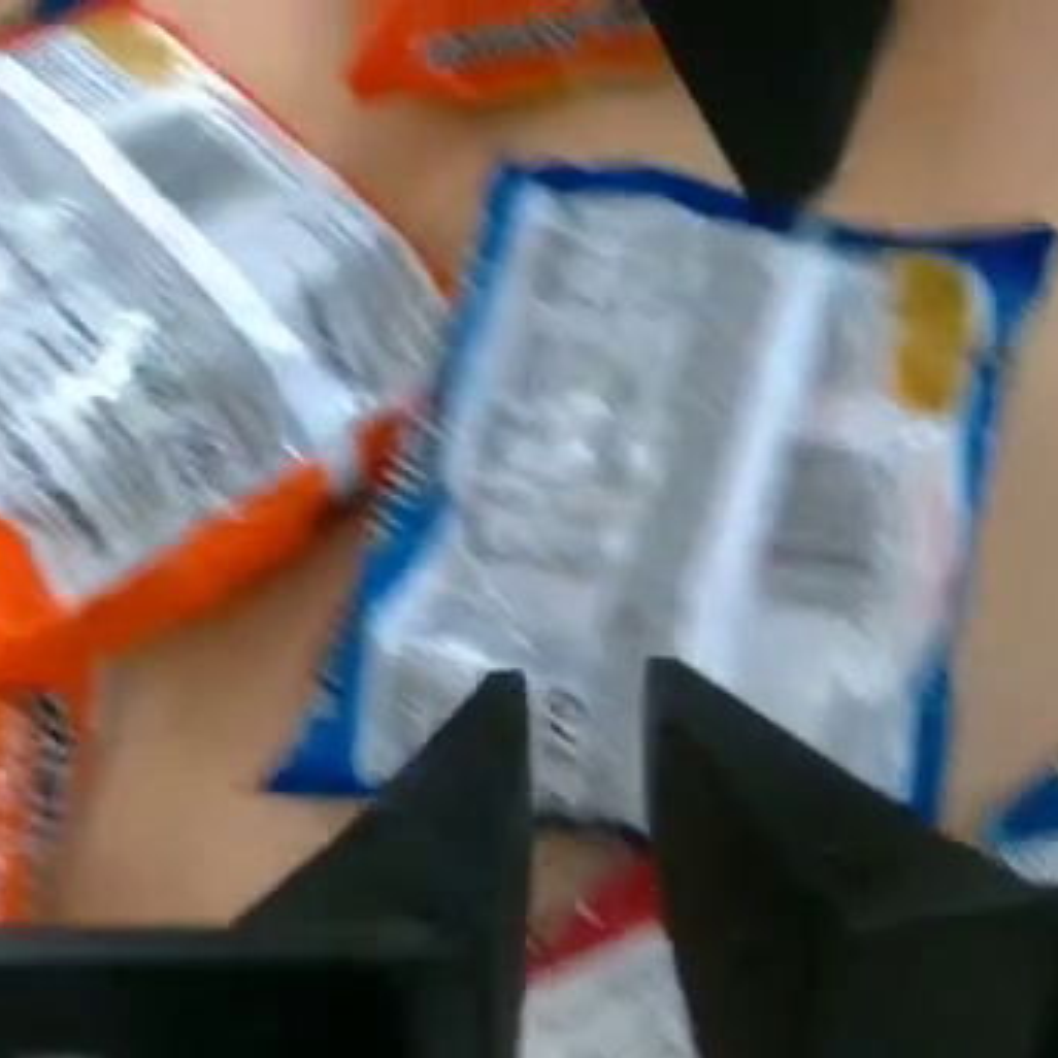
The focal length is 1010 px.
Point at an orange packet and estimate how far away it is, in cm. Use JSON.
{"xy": [109, 313], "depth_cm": 18.6}
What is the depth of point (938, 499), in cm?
16.8
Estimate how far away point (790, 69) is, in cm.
13.5
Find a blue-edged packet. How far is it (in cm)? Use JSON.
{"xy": [694, 477], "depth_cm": 17.0}
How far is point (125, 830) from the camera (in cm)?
18.9
